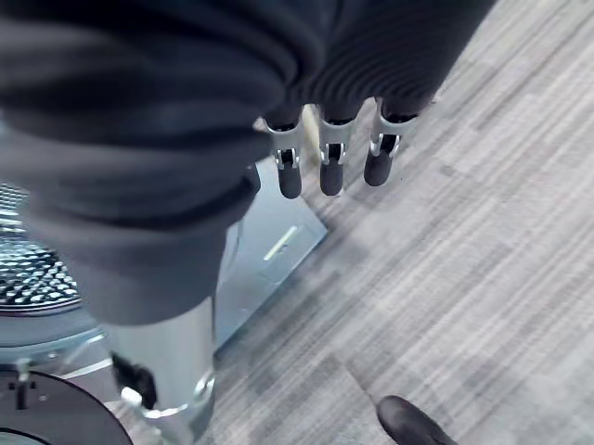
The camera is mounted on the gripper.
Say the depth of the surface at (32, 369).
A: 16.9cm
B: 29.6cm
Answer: B: 29.6cm
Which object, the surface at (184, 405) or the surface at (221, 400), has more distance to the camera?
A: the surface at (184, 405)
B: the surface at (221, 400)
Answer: B: the surface at (221, 400)
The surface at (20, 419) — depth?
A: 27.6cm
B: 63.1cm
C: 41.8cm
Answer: A: 27.6cm
